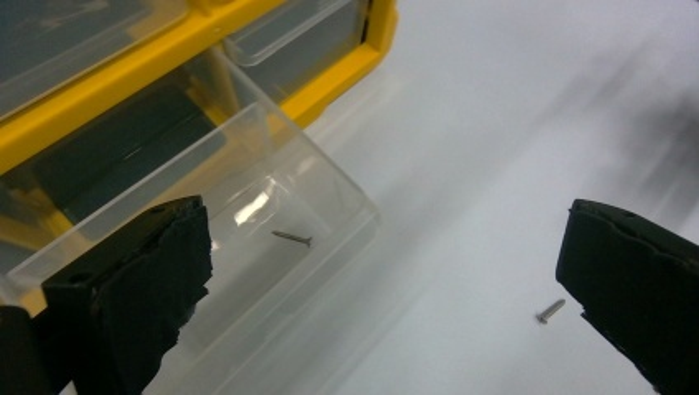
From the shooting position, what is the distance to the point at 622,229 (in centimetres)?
7.1

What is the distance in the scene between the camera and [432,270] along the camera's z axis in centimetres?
24.3

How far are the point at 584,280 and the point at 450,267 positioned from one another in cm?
16.8

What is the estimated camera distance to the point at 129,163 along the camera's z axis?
0.741 ft

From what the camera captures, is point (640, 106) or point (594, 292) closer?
point (594, 292)

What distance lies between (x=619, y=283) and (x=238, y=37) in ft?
0.558

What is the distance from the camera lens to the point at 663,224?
27.3 centimetres

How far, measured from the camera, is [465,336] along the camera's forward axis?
23.0 cm

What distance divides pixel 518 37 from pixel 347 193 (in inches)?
10.88

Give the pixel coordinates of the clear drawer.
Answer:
(248, 270)

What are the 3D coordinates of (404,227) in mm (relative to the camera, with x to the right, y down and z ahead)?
(39, 21, 252)

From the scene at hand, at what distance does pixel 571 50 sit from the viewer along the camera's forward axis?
33.0 centimetres

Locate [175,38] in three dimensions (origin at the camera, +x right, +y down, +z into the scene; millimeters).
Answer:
(-71, -65, 146)

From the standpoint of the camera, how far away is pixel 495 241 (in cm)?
25.5

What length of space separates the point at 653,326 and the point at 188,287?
0.093m

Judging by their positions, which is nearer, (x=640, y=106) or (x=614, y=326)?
(x=614, y=326)

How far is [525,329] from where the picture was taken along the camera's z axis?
23.5 cm
